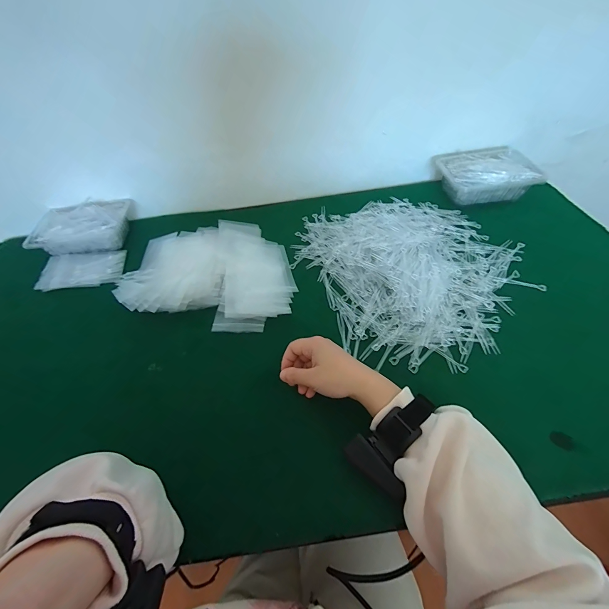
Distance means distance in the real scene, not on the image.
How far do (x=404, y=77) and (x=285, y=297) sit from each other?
64.8 centimetres

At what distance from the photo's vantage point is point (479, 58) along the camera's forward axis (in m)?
0.69

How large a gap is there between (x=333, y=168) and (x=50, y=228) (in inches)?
26.73

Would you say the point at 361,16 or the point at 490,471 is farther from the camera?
the point at 361,16

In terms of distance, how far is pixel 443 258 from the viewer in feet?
1.69

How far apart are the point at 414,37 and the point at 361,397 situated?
808 mm

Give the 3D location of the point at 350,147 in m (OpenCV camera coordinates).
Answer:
(0.125, -0.431, 0.822)

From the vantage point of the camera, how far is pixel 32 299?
1.791 feet

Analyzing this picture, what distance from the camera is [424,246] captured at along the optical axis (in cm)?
51.9

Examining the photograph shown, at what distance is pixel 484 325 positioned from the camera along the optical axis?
43.7 cm

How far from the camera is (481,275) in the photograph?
49.2 cm

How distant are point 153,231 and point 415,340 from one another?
0.55m

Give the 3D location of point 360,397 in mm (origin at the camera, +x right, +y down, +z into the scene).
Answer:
(63, 103, 335)

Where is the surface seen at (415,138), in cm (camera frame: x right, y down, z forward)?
(30.0, -45.0, 81.1)

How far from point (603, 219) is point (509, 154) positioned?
49.2 cm

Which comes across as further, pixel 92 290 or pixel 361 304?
pixel 92 290

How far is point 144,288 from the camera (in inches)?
19.70

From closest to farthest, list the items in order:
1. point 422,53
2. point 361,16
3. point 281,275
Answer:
point 281,275
point 361,16
point 422,53

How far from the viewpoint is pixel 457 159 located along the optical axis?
62.9cm

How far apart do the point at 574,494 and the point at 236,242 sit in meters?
0.57

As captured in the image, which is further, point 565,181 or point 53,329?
point 565,181

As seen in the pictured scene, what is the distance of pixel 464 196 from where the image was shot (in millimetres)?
587

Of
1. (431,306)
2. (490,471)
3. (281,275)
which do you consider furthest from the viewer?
(281,275)
